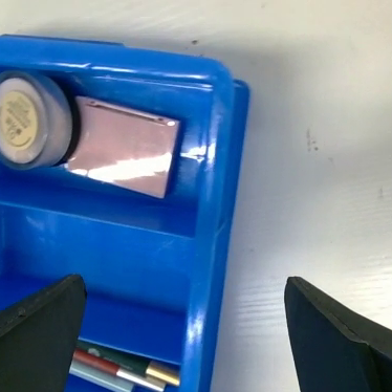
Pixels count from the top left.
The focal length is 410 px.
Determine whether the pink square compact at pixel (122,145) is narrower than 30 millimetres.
No
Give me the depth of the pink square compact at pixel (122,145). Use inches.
10.5 inches
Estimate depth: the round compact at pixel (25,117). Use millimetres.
255 millimetres
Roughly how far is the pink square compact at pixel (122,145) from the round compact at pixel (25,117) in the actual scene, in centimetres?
6.1 centimetres
